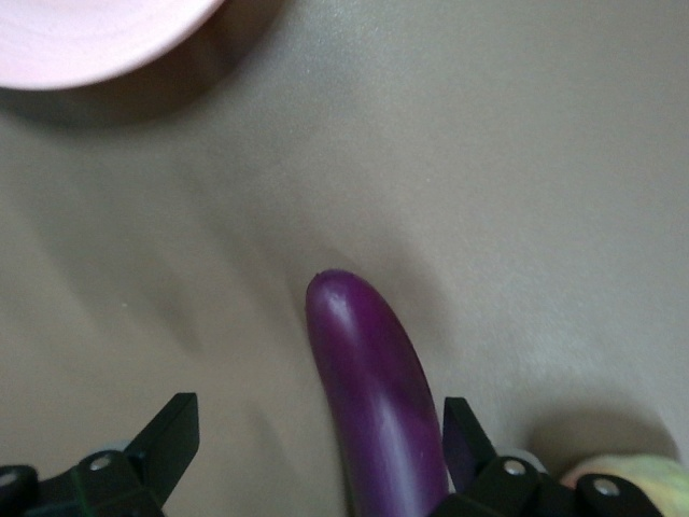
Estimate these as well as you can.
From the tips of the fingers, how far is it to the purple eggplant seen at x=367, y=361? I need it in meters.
about 0.034 m
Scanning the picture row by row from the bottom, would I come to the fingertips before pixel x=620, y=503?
no
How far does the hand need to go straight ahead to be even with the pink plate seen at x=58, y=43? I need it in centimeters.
about 0.7 cm
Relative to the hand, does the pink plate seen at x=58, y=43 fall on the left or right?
left
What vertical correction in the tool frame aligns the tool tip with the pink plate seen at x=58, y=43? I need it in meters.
up: 0.146 m
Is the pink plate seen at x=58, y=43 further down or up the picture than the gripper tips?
up
